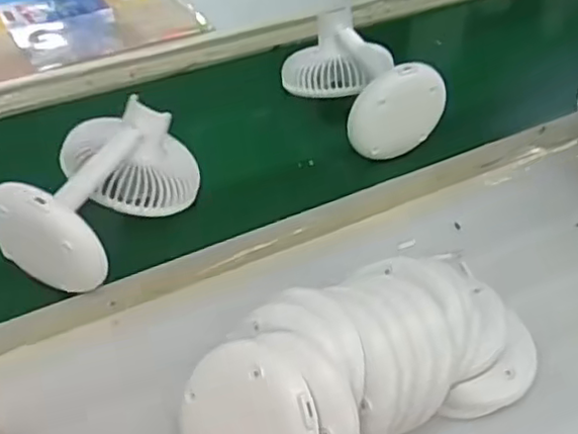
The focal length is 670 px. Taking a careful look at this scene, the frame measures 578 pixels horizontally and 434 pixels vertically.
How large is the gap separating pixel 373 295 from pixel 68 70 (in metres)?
0.541

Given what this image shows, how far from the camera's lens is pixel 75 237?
516 millimetres

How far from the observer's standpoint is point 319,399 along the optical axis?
0.402 m

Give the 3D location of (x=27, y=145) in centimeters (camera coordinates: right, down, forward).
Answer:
(-29.0, -7.9, 74.2)

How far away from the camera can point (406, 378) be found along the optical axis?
429 millimetres

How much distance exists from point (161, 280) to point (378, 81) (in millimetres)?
288

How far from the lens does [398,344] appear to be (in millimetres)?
435

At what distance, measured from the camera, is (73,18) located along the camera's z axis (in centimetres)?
91.3

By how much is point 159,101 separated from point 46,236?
1.045ft

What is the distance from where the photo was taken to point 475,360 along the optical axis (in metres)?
0.473

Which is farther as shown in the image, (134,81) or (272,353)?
(134,81)

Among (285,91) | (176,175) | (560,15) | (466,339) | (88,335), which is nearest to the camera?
(466,339)

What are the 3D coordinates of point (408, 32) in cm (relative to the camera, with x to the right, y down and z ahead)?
(20.0, -30.7, 112.4)

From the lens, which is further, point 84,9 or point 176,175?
point 84,9

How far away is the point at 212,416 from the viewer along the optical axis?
0.427m

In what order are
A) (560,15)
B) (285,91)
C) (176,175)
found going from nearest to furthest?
(176,175) < (285,91) < (560,15)

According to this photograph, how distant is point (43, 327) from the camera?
0.529m

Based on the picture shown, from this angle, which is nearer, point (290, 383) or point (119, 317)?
point (290, 383)

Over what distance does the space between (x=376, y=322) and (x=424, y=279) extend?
0.063 meters

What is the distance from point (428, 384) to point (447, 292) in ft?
0.235

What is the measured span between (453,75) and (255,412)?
0.988 metres

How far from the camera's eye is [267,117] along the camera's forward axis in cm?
77.5

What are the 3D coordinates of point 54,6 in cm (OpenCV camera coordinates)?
(-32.7, -29.2, 93.5)
